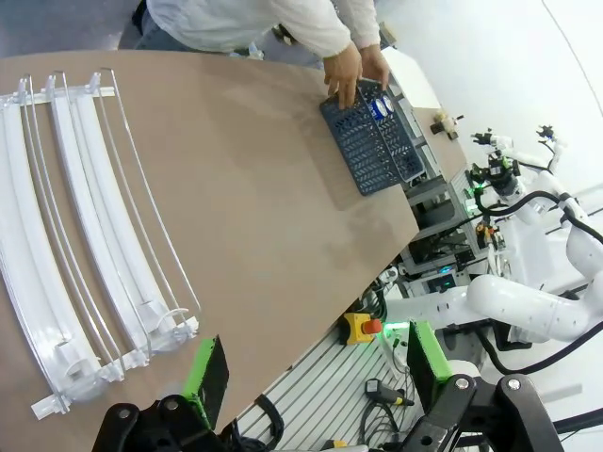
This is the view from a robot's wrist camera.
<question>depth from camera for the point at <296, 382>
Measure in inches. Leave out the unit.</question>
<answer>28.0</answer>
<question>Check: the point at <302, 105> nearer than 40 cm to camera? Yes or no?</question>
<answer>No.</answer>
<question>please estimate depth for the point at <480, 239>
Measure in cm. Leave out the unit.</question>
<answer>262.6</answer>
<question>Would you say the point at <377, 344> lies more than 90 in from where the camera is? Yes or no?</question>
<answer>No.</answer>
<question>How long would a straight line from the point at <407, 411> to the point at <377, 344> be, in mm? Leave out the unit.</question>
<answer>274</answer>
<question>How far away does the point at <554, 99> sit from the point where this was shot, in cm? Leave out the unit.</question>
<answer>265.8</answer>
